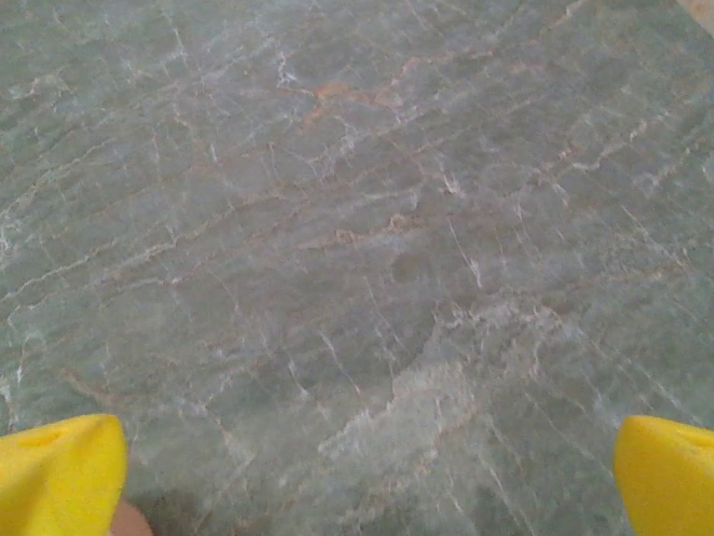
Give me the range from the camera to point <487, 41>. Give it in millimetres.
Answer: Roughly 251 mm.
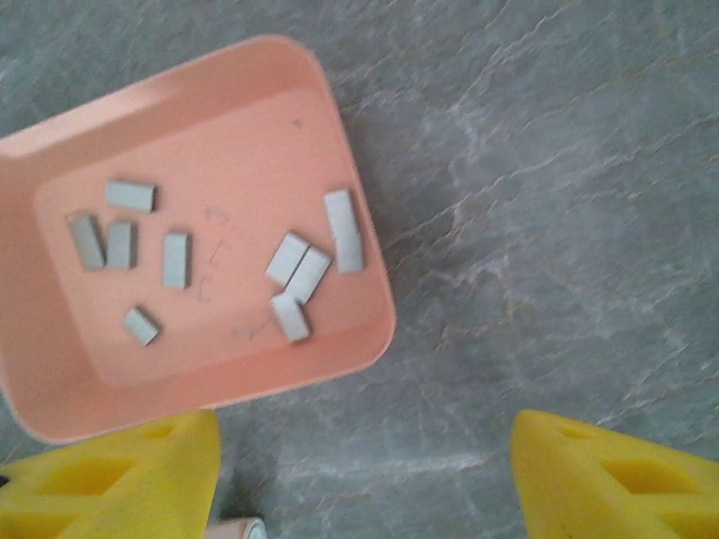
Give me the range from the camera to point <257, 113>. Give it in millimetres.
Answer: Roughly 206 mm.
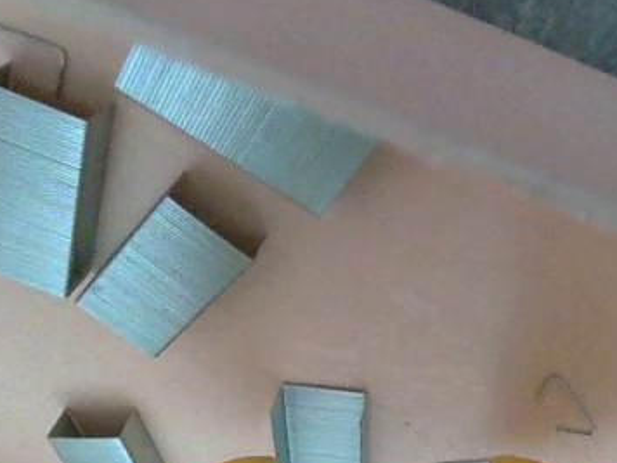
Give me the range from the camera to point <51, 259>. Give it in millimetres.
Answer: Roughly 87 mm.
